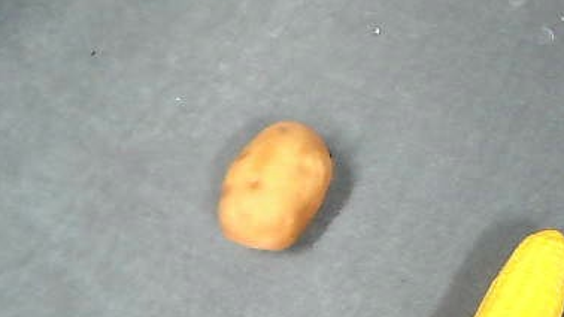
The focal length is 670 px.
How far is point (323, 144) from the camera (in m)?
0.44
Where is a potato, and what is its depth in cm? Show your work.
Location: (275, 187)
Edges: (246, 243), (305, 126)
Size in pixels = sqrt((305 - 246)^2 + (243 - 126)^2) = 131 px
Actual size ≈ 8.6 cm
Depth = focal length * actual size / size in pixels = 670 * 8.6 / 131 = 44.0 cm
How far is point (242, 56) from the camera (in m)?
0.53
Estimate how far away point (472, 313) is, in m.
0.41
